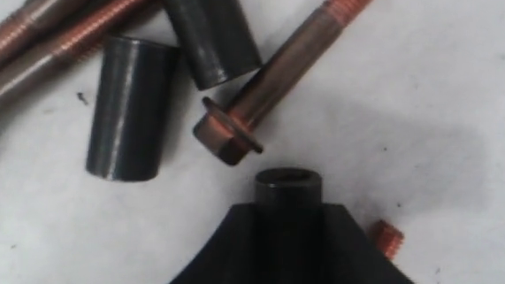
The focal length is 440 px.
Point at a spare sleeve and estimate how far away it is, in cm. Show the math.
Pixel: (133, 111)
Endpoints: (119, 180), (143, 40)
Size in pixels = √((143 − 119)² + (180 − 40)²) = 142 px
True size ≈ 3.4 cm
Distance from the camera = focal length × true size / size in pixels = 440 × 3.4 / 142 = 10.5 cm
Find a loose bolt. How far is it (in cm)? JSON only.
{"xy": [301, 57], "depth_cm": 11.2}
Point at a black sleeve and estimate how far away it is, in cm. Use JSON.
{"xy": [287, 185], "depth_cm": 10.4}
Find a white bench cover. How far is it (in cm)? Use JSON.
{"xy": [495, 31], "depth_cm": 12.3}
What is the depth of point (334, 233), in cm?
9.8
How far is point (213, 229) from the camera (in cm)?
12.2
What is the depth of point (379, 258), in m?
0.087
